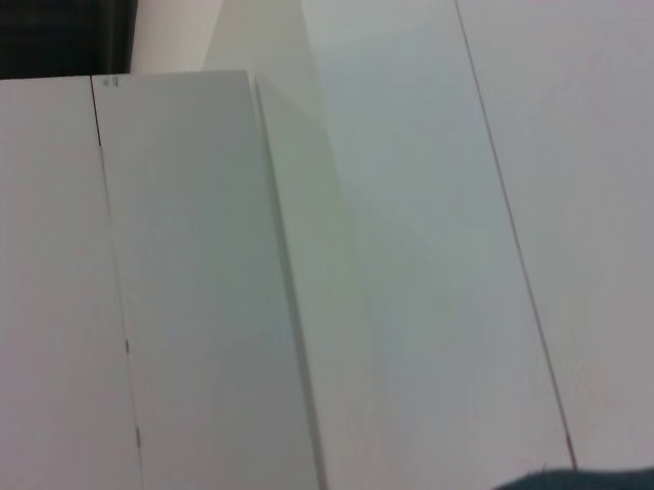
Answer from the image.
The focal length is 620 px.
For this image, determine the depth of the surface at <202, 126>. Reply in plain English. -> The depth of the surface at <202, 126> is 4.5 feet.
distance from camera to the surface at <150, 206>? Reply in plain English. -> From where the picture was taken, the surface at <150, 206> is about 4.3 feet away.
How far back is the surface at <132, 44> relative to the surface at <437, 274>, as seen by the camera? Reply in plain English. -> The surface at <132, 44> sits deeper in the scene than the surface at <437, 274>, by 6.5 feet.
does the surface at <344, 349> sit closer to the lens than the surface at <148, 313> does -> Yep
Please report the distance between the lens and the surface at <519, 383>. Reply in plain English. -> The surface at <519, 383> sits 2.2 feet from the camera.
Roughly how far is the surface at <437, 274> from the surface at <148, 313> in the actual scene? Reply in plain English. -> The Euclidean distance from the surface at <437, 274> to the surface at <148, 313> measures 2.3 feet.
